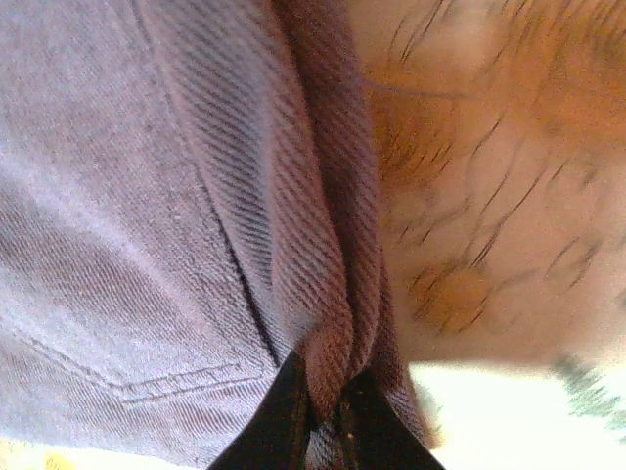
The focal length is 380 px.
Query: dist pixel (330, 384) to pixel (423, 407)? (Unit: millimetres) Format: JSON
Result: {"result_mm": 38}
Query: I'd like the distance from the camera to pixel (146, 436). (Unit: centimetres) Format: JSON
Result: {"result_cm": 14.2}
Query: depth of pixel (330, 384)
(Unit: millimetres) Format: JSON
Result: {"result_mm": 73}
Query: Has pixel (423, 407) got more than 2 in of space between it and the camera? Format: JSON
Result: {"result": true}
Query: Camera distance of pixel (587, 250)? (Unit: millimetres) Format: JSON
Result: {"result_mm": 71}
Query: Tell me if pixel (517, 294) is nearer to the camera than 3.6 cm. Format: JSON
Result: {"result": false}
